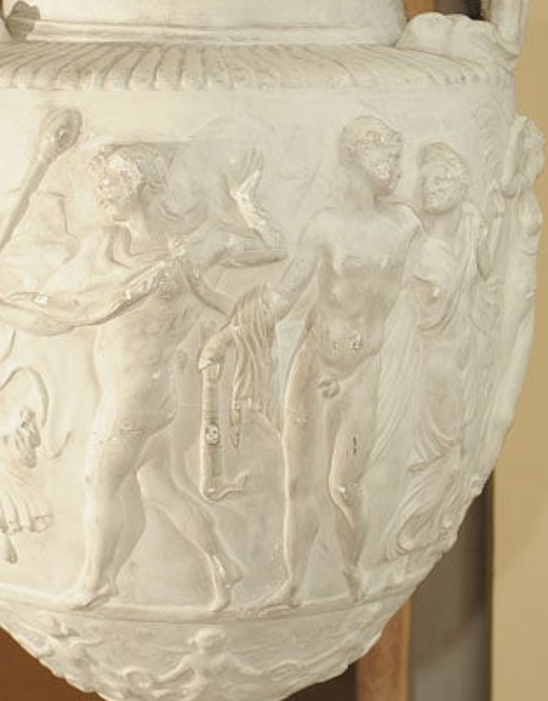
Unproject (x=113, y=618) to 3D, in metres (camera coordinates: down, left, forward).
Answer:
(0.24, 0.15, 1.86)

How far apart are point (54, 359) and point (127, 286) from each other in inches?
4.1

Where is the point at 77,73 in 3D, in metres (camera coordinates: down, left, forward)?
(-0.24, 0.17, 1.75)

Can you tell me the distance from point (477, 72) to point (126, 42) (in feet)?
1.09

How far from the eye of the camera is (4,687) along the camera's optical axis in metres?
2.94

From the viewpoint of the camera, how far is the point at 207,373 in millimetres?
1751

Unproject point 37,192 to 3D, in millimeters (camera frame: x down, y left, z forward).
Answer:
(-136, 203, 1746)

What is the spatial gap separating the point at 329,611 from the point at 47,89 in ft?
1.80

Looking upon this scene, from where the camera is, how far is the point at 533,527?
312 cm

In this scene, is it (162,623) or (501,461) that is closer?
(162,623)

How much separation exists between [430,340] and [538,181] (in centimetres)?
120

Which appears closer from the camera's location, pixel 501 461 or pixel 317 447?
pixel 317 447

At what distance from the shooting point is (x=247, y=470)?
5.86 ft

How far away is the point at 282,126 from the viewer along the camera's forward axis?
175 cm

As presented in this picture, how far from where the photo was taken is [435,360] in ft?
6.10

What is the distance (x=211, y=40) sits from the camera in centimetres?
182

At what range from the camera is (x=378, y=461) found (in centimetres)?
185

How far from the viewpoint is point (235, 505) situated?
5.90 ft

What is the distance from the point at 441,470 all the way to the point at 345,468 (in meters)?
0.13

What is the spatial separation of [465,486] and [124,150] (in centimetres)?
51

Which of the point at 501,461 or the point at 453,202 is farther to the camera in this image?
the point at 501,461
